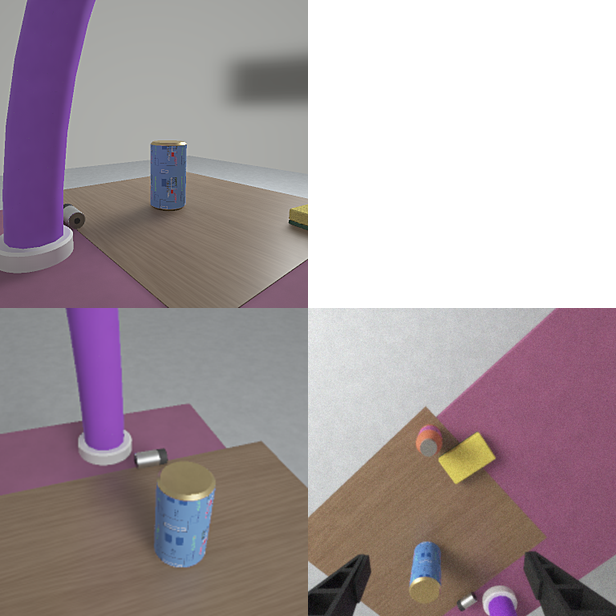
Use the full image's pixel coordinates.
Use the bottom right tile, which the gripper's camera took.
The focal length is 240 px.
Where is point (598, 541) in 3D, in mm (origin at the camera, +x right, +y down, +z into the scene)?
(345, 202, 644)

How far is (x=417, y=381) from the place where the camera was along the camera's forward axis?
3.849 feet

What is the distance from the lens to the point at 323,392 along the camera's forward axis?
113.9cm

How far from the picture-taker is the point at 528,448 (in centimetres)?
54.6

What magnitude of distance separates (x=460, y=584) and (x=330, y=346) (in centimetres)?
117.7

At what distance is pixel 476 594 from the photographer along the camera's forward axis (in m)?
0.659

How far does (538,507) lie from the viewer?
0.596 meters

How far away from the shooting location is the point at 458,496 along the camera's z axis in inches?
22.19

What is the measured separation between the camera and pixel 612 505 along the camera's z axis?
2.018 ft

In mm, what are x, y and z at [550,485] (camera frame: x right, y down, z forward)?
(207, 55, 581)

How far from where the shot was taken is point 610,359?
50.5 centimetres

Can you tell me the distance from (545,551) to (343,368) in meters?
1.167

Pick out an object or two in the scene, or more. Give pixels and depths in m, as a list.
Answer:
- battery (467, 601): 0.632 m
- sponge (467, 457): 0.511 m
- bottle (429, 440): 0.400 m
- can (426, 573): 0.489 m

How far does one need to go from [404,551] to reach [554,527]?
380 mm
